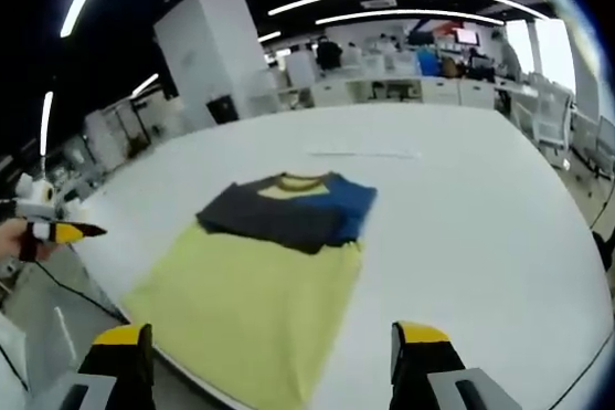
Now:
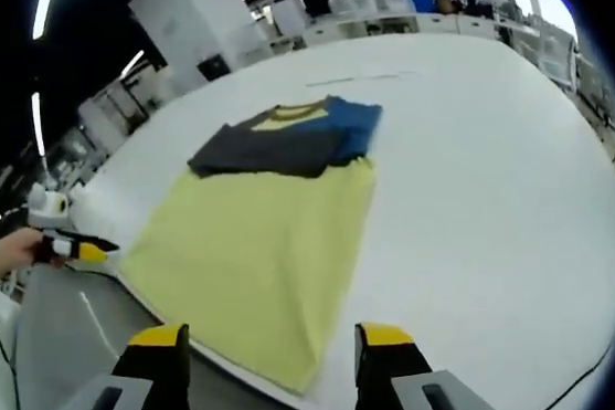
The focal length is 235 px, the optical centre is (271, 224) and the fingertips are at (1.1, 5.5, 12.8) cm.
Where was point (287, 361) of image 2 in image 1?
[277, 399]
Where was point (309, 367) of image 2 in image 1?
[296, 405]
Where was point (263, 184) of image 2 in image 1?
[265, 252]
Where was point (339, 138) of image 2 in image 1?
[336, 220]
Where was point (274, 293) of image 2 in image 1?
[270, 347]
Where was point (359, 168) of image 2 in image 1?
[350, 251]
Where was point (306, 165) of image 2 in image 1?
[306, 241]
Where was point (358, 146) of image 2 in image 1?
[351, 231]
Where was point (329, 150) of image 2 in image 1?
[327, 231]
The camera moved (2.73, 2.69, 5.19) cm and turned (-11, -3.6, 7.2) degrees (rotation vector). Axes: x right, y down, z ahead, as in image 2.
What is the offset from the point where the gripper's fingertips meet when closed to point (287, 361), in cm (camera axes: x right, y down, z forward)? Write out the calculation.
In image 1: (277, 399)
Lens distortion: too large to triangulate
Depth: about 15.5 cm
Right of the camera: about 1.2 cm
Down from the camera: about 10.4 cm
From the fingertips = (right, down, depth) - fingertips = (1.2, 10.4, 15.5) - (1.1, 5.5, 12.8) = (0.1, 4.9, 2.7) cm
Between the fingers? no
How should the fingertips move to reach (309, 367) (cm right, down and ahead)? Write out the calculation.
In image 1: (296, 405)
Lens distortion: too large to triangulate
Depth: about 14.5 cm
Right of the camera: about 2.7 cm
Down from the camera: about 10.4 cm
From the fingertips = (right, down, depth) - fingertips = (2.7, 10.4, 14.5) - (1.1, 5.5, 12.8) = (1.6, 4.9, 1.7) cm
Between the fingers? no
